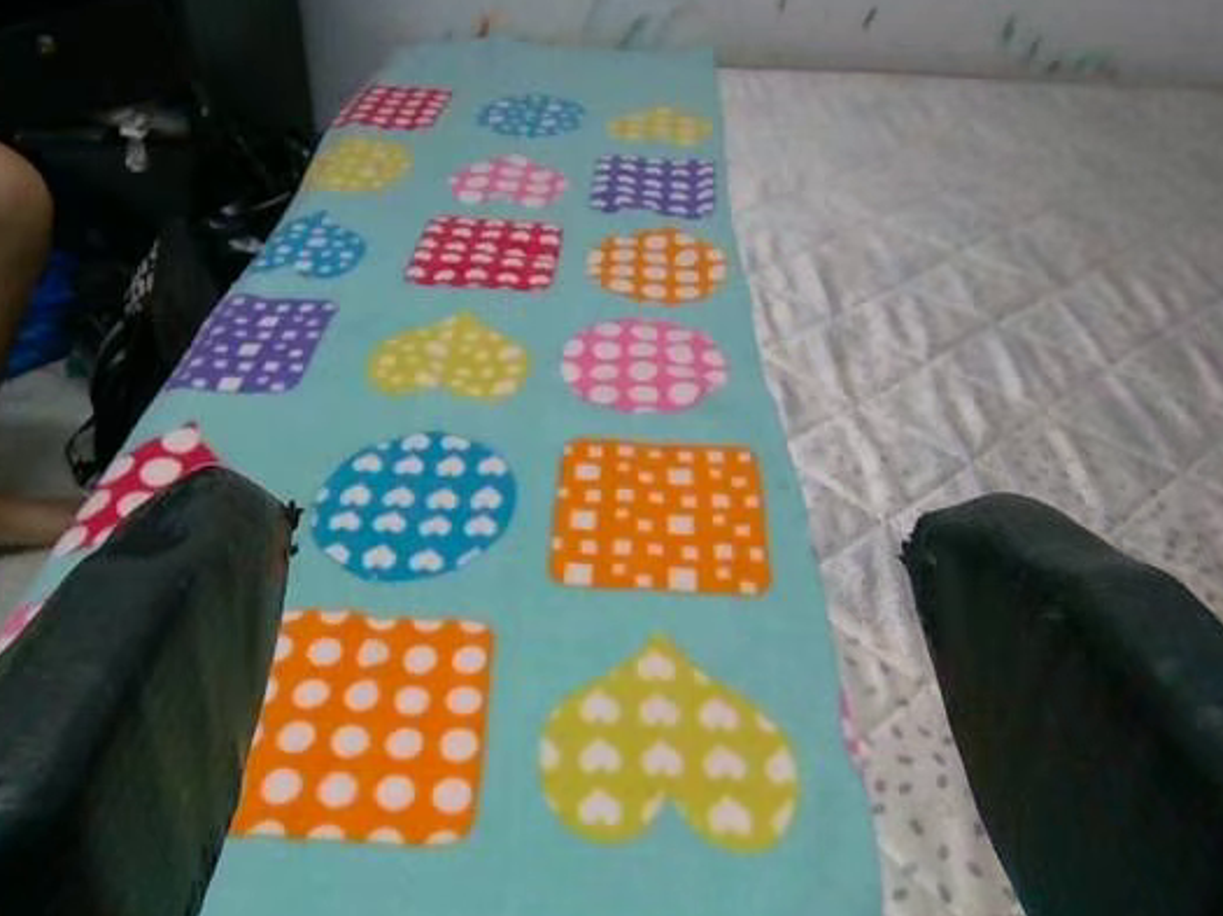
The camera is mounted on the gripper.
Q1. Suppose a robot drags the orange square a little to the left. Relative to the image, is that toward the centre or away from the centre?
A1. away from the centre

Q2. For someone standing opposite the camera and facing it, is the yellow-green heart to their left or right of the orange square?
A2. left

